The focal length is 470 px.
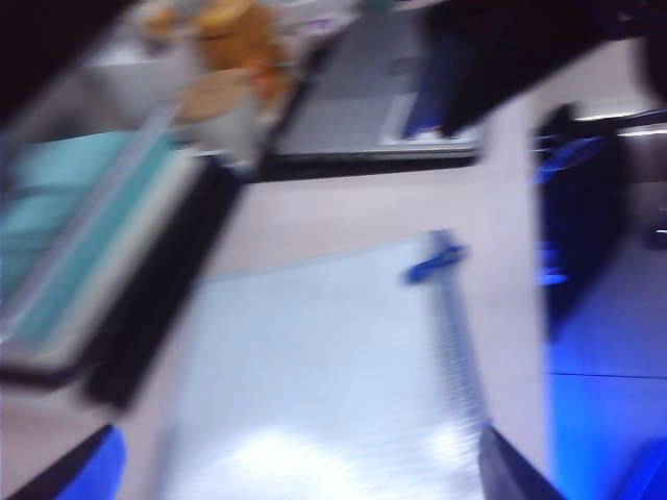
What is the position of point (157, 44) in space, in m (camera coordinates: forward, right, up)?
(0.583, -0.226, 0.254)

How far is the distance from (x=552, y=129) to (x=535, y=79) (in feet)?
2.694

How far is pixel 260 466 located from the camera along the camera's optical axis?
0.334 meters

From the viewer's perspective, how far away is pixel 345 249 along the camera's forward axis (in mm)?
453

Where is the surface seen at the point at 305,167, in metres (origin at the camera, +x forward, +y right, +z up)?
(0.543, -0.042, 0.097)

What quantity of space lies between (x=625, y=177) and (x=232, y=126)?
89.0 cm

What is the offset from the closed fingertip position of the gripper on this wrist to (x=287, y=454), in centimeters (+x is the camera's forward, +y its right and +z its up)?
(23.9, -3.0, -10.5)

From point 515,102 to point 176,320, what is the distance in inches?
16.94

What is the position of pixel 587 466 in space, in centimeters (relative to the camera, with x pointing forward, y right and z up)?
(95.2, 49.1, -43.1)

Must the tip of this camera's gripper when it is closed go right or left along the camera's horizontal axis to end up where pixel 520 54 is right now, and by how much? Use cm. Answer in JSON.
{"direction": "right", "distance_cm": 9.0}

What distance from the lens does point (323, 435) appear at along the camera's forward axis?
0.336 metres

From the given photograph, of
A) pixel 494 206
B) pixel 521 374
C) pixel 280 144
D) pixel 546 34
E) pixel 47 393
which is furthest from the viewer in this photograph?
pixel 280 144

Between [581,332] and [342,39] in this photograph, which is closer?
[342,39]

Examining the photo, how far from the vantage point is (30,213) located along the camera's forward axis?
457mm

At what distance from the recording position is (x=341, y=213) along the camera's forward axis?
48.9 centimetres

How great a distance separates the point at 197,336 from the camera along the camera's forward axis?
1.401 ft

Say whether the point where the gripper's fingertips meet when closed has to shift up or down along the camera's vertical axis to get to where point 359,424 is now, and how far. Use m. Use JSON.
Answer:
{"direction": "down", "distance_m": 0.085}

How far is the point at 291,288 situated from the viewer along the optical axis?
0.437m

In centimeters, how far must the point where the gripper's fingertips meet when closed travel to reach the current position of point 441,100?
18.3

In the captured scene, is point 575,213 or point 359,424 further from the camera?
point 575,213

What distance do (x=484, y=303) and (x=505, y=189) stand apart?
135mm

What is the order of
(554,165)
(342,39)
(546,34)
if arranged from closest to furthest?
(546,34) → (342,39) → (554,165)

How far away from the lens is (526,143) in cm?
48.7

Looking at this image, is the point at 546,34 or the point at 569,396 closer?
the point at 546,34

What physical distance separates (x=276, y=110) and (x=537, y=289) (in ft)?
1.449

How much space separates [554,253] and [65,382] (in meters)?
0.935

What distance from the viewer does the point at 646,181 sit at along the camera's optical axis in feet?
4.369
